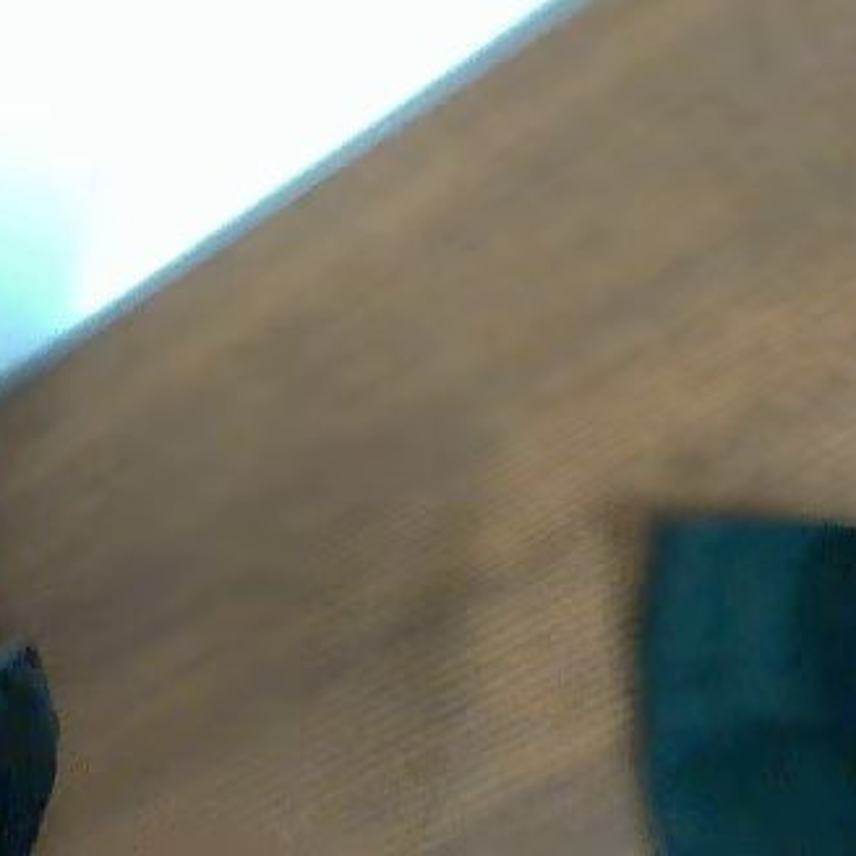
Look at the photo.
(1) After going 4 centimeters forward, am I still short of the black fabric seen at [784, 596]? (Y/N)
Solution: Y.
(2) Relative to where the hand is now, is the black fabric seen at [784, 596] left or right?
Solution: To reach the black fabric seen at [784, 596], the hand has to go right.
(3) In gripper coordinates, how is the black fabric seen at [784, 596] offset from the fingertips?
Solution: Measured from the fingertips in the gripper's frame, the black fabric seen at [784, 596] lies 6.0 centimeters to the right, 3.3 centimeters down and 5.5 centimeters forward.
